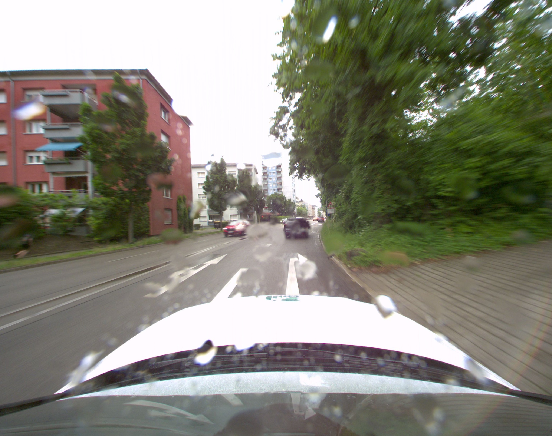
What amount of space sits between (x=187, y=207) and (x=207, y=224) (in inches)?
1027

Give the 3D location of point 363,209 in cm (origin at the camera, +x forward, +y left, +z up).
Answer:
(774, -313, 26)

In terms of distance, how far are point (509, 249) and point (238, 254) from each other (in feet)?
26.9

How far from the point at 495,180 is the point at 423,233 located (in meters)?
2.28

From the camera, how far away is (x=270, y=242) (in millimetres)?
12818

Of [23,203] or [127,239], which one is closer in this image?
[23,203]

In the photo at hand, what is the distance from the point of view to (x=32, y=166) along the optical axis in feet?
60.5

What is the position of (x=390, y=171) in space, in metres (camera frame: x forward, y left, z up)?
(6.90, -3.70, 1.50)

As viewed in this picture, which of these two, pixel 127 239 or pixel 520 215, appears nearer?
pixel 520 215

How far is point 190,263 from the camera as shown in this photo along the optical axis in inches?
291

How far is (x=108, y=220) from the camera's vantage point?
49.4 ft

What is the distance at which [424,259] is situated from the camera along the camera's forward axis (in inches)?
209

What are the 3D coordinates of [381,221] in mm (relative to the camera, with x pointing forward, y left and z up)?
(7228, -3569, -151)

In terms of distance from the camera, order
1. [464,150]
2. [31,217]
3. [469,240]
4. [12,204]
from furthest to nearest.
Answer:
1. [31,217]
2. [12,204]
3. [464,150]
4. [469,240]

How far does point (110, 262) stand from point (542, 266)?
12710 mm

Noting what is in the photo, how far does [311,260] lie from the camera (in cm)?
729

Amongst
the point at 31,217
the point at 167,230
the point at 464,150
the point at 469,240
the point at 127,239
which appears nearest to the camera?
the point at 469,240

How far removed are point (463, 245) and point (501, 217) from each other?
179cm

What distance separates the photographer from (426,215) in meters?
6.70

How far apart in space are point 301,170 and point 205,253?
23.4ft

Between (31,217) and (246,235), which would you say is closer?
(31,217)

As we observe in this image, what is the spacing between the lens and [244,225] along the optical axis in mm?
19990

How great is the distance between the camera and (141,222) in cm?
1782
